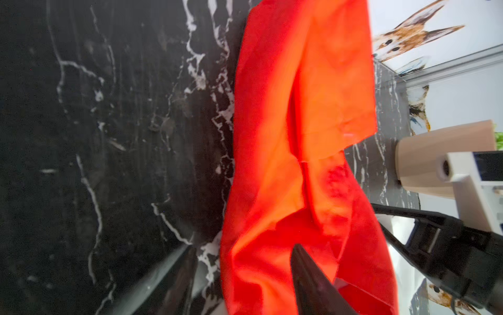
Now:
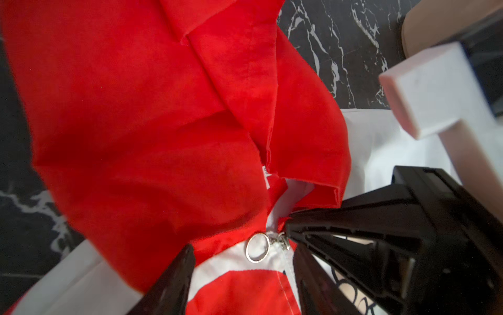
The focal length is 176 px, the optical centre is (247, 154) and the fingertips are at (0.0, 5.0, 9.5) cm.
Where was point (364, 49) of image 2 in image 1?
[377, 161]
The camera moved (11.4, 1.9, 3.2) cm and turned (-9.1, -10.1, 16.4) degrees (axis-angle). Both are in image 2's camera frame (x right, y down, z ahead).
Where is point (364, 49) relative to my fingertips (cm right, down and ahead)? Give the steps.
Match in image 1: (377, 161)
Lens distortion: small
Corrected for the turn = (377, 161) rotated by (9.1, 10.1, -16.4) degrees = (428, 82)
Disparity in x = 428 − 364 = 64 px
Pixels from centre = 428 − 247 = 181 px
Depth = (focal length × move right − pixels from centre × move ahead) / disparity = (176 × 11.4 − 181 × 3.2) / 64 = (2006.4 − 579.2) / 64 = 1427.2 / 64 = 22.3 cm
Right of the camera ≈ 14.9 cm
Down from the camera ≈ -12.4 cm
From the fingertips = (right, down, depth) − fingertips = (14.9, -12.4, 22.3) − (0.0, 5.0, 9.5) = (14.9, -17.4, 12.8) cm
Is that point where the fingertips would close? no
